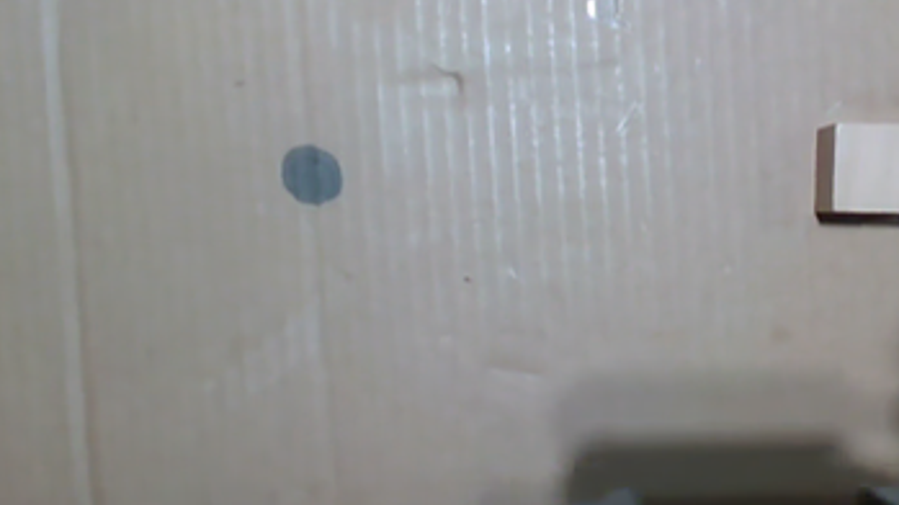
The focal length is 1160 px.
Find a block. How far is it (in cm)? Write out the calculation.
Position in the image: (871, 155)
Edges: (870, 124), (870, 212)
Apparent size = 212 − 124 = 88 px
Physical size ≈ 2.9 cm
Depth = focal length × physical size ÷ apparent size = 1160 × 2.9 ÷ 88 = 38.2 cm
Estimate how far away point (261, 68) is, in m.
0.420
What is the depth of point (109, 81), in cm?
42.0
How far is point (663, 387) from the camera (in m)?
0.424
